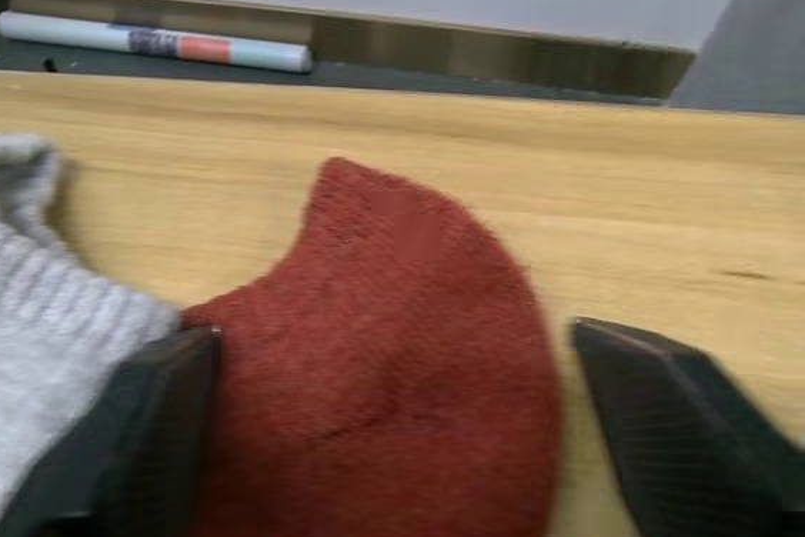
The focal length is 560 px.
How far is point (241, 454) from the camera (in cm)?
9.8
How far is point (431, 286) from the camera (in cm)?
11.3
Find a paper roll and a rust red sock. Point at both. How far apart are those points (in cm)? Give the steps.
Paper roll: pixel (157, 44), depth ≈ 94.7 cm
Rust red sock: pixel (378, 384), depth ≈ 10.2 cm
Difference in the image plane ≈ 52.8 cm
Depth difference = 94.7 - 10.2 = 84.5 cm
Distance = √(difference in the image plane² + depth difference²) = √(52.8² + 84.5²) = 99.6 cm
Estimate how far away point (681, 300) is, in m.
0.128
